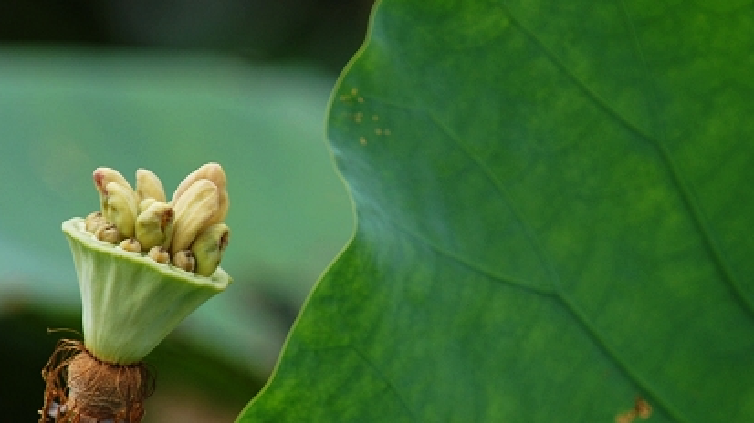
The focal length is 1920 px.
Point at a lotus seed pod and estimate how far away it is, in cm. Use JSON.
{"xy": [132, 296], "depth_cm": 53.3}
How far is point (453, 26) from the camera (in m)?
0.62
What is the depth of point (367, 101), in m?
0.62
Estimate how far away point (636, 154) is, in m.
0.62
